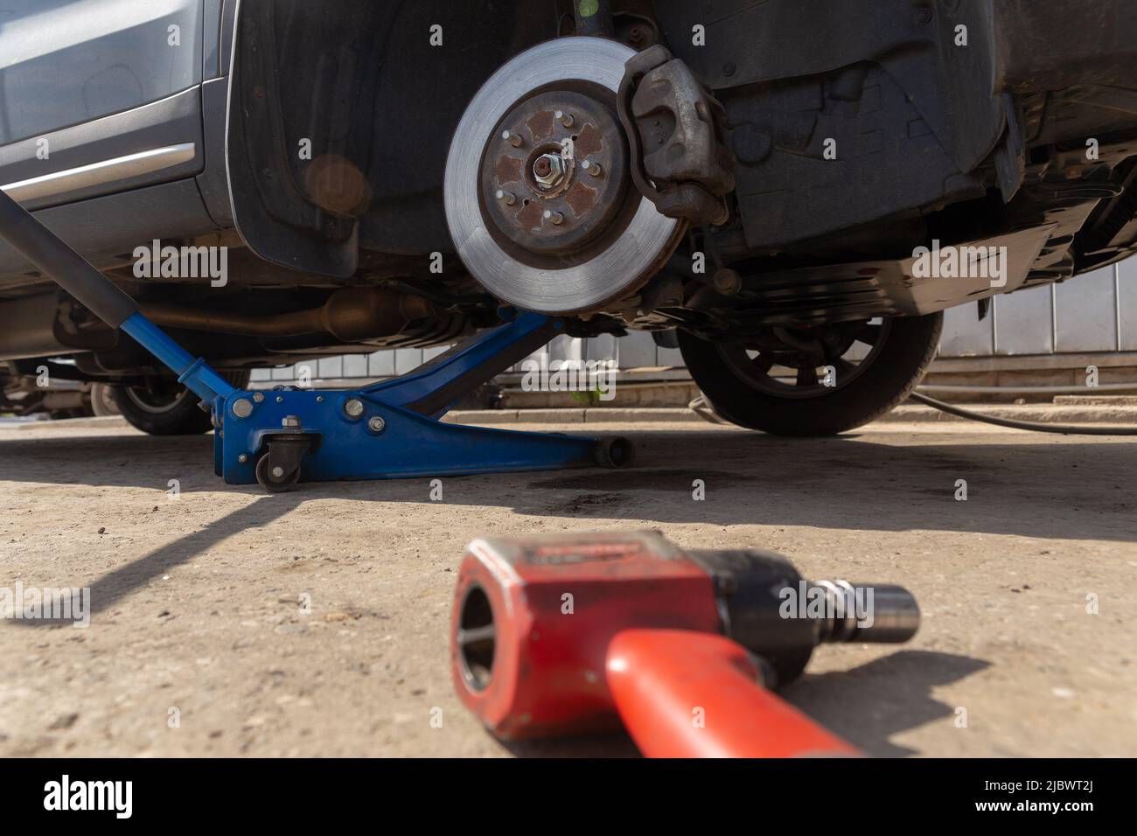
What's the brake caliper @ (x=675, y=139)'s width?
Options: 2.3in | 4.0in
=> 4.0in
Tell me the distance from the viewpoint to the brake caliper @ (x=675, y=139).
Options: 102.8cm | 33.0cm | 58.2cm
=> 102.8cm
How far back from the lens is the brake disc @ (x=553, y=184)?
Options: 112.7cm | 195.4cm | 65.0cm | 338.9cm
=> 112.7cm
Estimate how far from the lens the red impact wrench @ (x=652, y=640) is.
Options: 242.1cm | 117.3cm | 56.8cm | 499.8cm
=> 56.8cm
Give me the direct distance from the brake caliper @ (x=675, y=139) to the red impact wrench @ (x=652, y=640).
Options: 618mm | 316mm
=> 618mm
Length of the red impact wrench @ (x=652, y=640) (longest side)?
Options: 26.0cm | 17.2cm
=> 26.0cm
